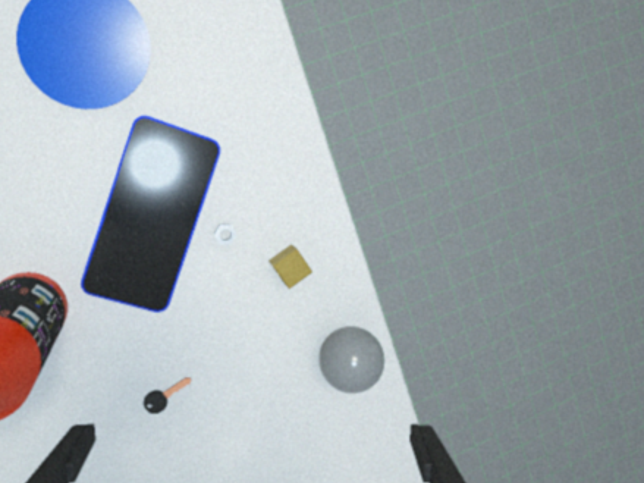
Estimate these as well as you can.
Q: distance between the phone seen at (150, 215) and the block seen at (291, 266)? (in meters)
0.121 m

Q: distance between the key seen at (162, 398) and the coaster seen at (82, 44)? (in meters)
0.292 m

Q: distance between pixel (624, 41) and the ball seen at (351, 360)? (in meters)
1.271 m

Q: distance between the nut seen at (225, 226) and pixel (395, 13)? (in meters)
0.903 m

